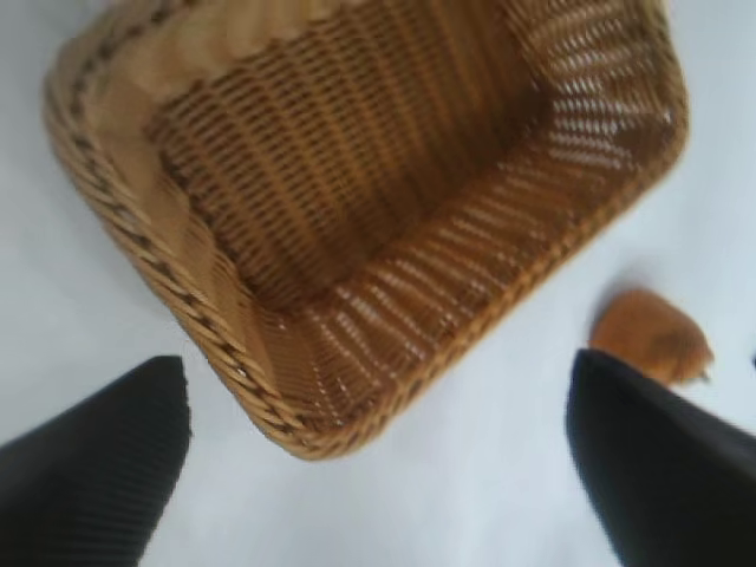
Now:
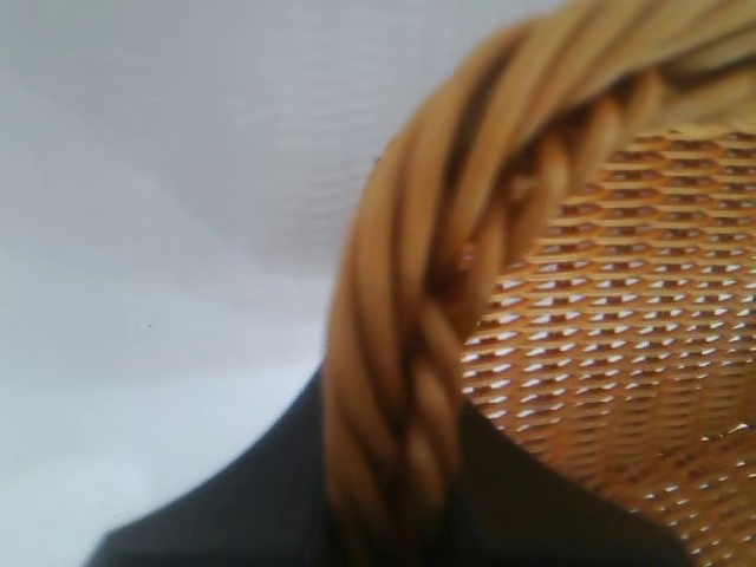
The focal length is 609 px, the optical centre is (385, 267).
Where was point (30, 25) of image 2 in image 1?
out of view
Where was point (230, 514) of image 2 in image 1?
on the gripper
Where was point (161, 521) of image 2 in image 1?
on the gripper
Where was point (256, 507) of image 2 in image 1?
on the gripper
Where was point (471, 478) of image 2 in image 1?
on the gripper
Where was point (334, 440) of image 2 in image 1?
on the gripper
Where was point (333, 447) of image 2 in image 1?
on the gripper
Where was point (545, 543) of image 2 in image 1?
on the gripper
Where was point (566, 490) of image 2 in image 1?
on the gripper
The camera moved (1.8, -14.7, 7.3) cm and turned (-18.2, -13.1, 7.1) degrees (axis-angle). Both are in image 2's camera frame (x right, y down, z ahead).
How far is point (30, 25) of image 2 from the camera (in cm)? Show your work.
In image 1: out of view, so can't triangulate
Depth ≈ 16.8 cm
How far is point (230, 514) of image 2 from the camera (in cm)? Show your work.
In image 1: it moves with the camera, so can't triangulate
Depth ≈ 6.3 cm
